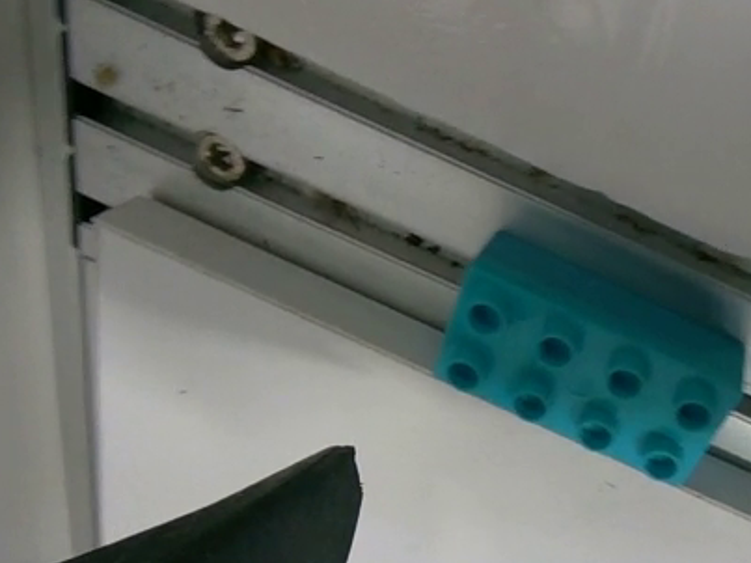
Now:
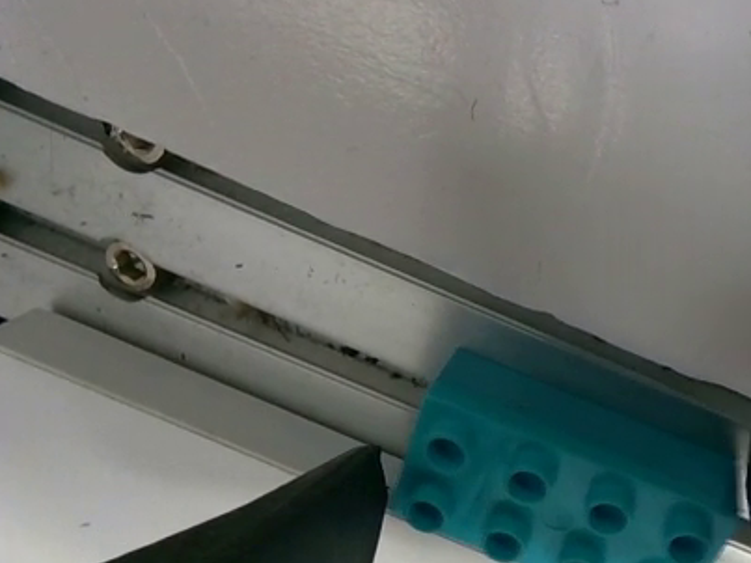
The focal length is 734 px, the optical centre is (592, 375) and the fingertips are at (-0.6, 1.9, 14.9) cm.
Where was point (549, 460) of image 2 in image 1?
[576, 329]
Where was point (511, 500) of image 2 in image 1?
[539, 364]
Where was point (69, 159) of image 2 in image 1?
[169, 56]
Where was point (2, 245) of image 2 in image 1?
[109, 137]
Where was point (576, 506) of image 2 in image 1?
[598, 374]
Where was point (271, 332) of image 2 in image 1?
[343, 222]
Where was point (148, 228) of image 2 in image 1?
[238, 121]
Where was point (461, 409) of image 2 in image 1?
[500, 281]
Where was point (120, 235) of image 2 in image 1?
[213, 129]
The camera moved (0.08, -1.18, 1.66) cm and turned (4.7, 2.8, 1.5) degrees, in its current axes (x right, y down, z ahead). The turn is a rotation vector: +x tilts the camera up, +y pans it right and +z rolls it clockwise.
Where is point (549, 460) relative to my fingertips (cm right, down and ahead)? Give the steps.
In image 1: (576, 329)
Lens distortion: small
With the camera's turn undone = (576, 329) rotated by (-4.7, -2.8, -1.5) degrees = (540, 390)
Disparity in y = 390 - 460 = -70 px
Pixels from centre = 390 - 375 = 15 px
Depth = (focal length · move down - pixels from centre · move ahead) / disparity = (734 · (-1.18) - 15 · 1.66) / (-70) = (-866.12 - 24.9) / (-70) = -891.02 / (-70) = 12.7 cm
Right of the camera = (x - centre x) · depth / focal length = (549 - 592) · 12.7 / 734 = -0.7 cm
Down from the camera = (y - centre y) · depth / focal length = (460 - 375) · 12.7 / 734 = 1.5 cm
Offset = (right, down, depth) - fingertips = (-0.7, 1.5, 12.7) - (-0.6, 1.9, 14.9) = (-0.1, -0.4, -2.2) cm
Between the fingers? no
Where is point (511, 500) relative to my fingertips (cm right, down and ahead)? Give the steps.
In image 1: (539, 364)
Lens distortion: small
With the camera's turn undone = (539, 364) rotated by (-4.7, -2.8, -1.5) degrees = (503, 426)
Disparity in y = 426 - 500 = -74 px
Pixels from centre = 426 - 375 = 51 px
Depth = (focal length · move down - pixels from centre · move ahead) / disparity = (734 · (-1.18) - 51 · 1.66) / (-74) = (-866.12 - 84.66) / (-74) = -950.78 / (-74) = 12.8 cm
Right of the camera = (x - centre x) · depth / focal length = (511 - 592) · 12.8 / 734 = -1.4 cm
Down from the camera = (y - centre y) · depth / focal length = (500 - 375) · 12.8 / 734 = 2.2 cm
Offset = (right, down, depth) - fingertips = (-1.4, 2.2, 12.8) - (-0.6, 1.9, 14.9) = (-0.8, 0.3, -2.1) cm
Between the fingers? maybe
